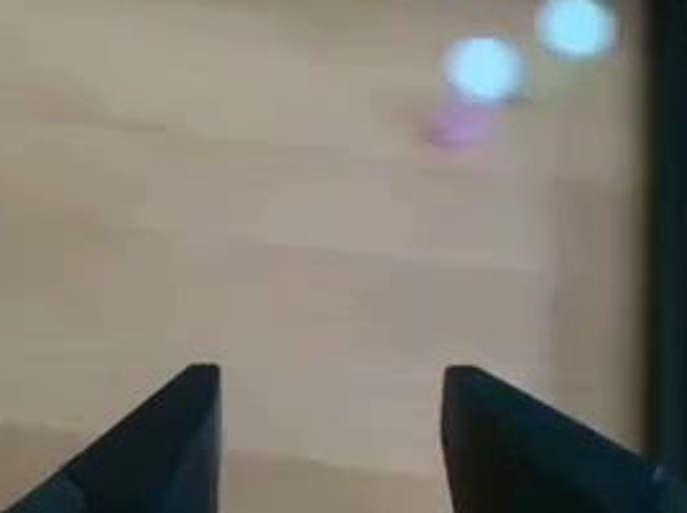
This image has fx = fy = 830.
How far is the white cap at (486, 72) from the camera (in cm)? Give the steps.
Actual size ≈ 3.1 cm
Endpoints: (445, 72), (522, 72)
Size in the image = 522 − 445 = 77 px
Distance = focal length × actual size / size in the image = 830 × 3.1 / 77 = 33.4 cm
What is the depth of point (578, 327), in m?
0.374
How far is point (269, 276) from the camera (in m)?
0.378
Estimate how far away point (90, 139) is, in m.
0.394
